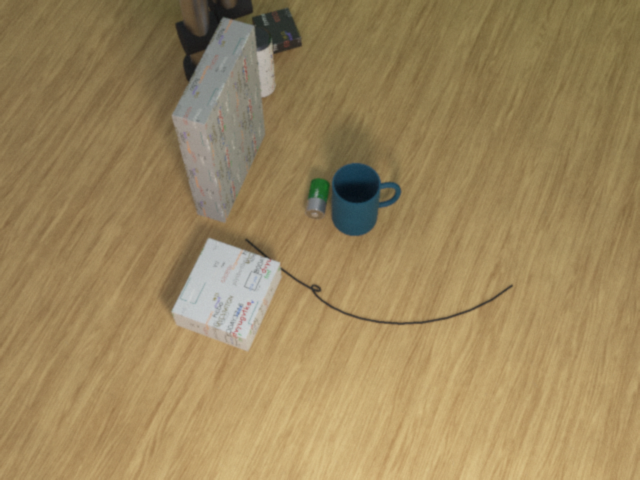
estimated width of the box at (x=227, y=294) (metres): 0.13
